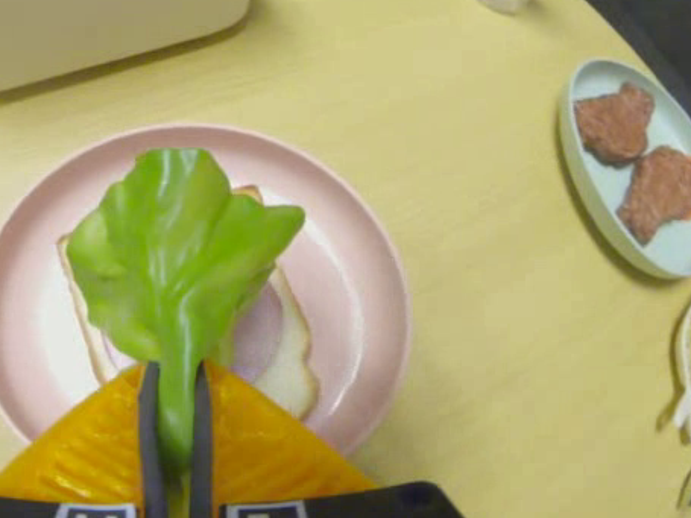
Prompt: What distance separates the surface at (562, 277) from the camera? Reply in plain English.
Response: Measured from the camera, the surface at (562, 277) is 0.317 m away.

Prompt: I'd like to know which is nearer the camera: the surface at (403, 467) or the surface at (421, 181). Reply in plain English.
Response: Comparing the surface at (403, 467) and the surface at (421, 181), the smaller distance from the camera belongs to the surface at (403, 467).

Prompt: Compute the depth of the surface at (237, 404) in camera coordinates. Reply in plain English.
Response: The surface at (237, 404) is at a depth of 0.123 m.

Prompt: Let me know the depth of the surface at (392, 117). Reply in plain English.
Response: The surface at (392, 117) appears at a camera distance of 0.319 m.

Prompt: Please report the distance between the lens and the surface at (339, 344). Reply in plain English.
Response: The distance between the lens and the surface at (339, 344) is 0.244 m.

